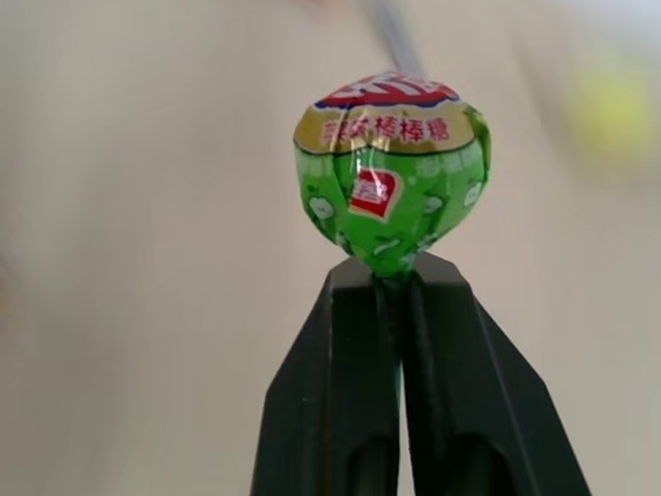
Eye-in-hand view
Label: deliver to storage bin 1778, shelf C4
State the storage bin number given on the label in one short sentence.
The storage bin number is 1778.
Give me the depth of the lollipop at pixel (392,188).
about 7.3cm
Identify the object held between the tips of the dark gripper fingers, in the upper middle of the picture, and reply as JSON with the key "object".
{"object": "lollipop"}
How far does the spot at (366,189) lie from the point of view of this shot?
about 7.3cm
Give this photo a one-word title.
Gripped
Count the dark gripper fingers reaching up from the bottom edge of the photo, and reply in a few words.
Two gripper fingers.
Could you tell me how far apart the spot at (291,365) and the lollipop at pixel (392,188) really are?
about 2.7cm
